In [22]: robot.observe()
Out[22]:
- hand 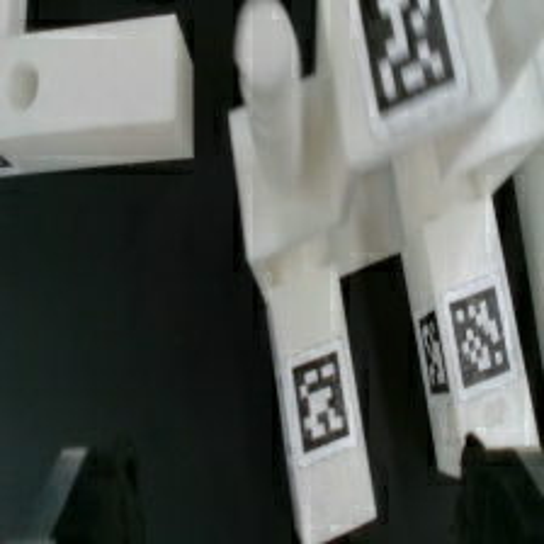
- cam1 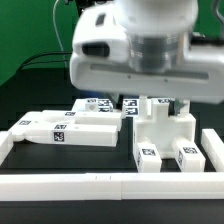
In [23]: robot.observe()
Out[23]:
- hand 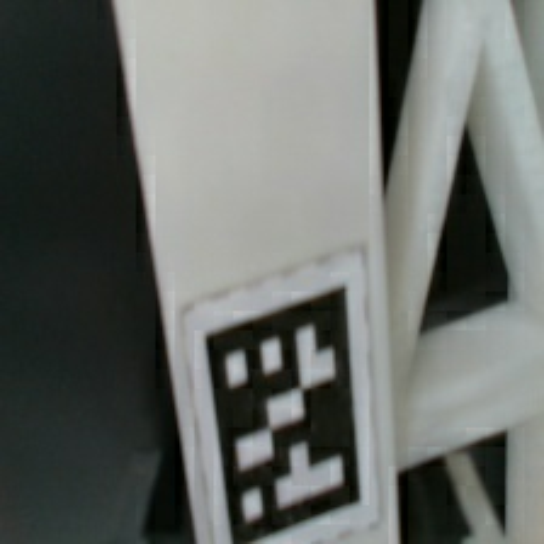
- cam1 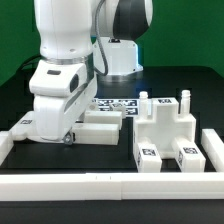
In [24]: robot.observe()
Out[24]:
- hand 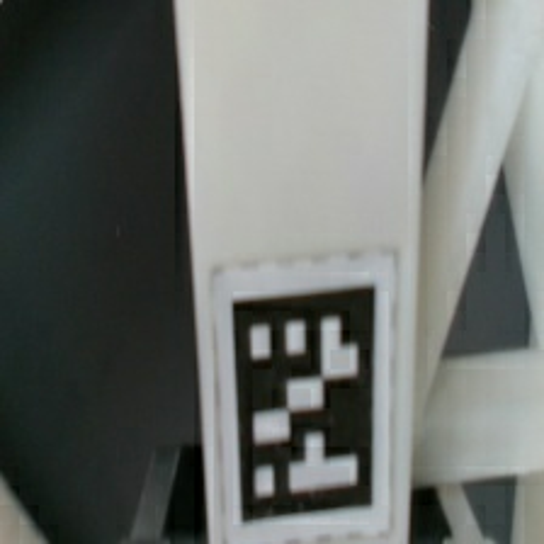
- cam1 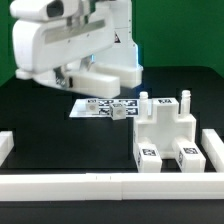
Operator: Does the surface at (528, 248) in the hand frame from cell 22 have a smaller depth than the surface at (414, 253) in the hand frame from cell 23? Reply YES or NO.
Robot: NO
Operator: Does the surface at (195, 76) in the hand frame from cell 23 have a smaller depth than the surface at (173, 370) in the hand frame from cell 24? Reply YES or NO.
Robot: YES
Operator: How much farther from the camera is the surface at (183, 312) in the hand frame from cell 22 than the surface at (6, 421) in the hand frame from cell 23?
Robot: 11.6 cm
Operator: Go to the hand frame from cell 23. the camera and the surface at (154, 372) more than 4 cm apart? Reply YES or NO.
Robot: YES
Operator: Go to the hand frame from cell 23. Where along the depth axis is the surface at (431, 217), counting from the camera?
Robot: 6.9 cm
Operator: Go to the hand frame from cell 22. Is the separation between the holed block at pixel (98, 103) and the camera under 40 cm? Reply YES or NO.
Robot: YES
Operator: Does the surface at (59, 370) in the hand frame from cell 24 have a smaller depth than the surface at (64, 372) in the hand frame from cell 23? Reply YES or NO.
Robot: NO
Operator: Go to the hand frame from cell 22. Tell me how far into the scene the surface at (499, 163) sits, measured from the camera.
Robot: 13.4 cm
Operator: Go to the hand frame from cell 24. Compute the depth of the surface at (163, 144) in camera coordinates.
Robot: 17.5 cm
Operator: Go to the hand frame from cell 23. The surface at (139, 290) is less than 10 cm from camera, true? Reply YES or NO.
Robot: YES
